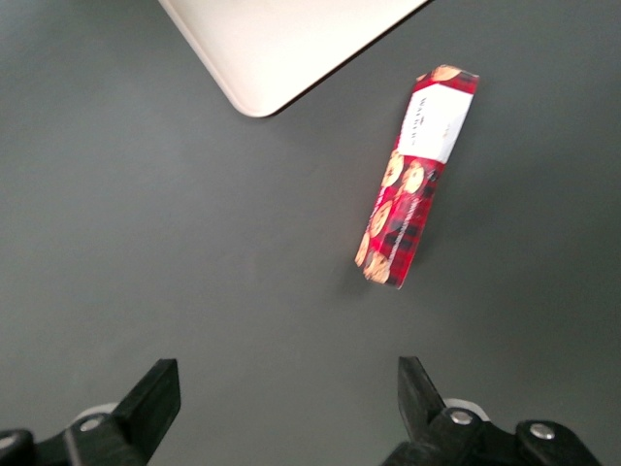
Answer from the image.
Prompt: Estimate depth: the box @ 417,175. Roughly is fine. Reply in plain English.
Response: Judging by eye, the box @ 417,175 is 38 cm from the camera.

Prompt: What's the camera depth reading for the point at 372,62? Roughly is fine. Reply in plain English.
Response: From the viewpoint of this photo, the point at 372,62 is 45 cm away.

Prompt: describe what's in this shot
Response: A dark grey surface with a red plaid box with cookie pictures and a white label, the corner of a pale cream tray-like object at the top, and two black gripper fingers at the bottom edge.

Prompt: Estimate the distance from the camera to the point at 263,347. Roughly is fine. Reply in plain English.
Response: Seen from the camera, the point at 263,347 lies at a depth of 52 cm.

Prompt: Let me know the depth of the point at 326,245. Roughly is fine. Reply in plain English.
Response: The z-distance from the camera to the point at 326,245 is 49 cm.

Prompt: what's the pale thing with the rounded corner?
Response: looks like a cream tray

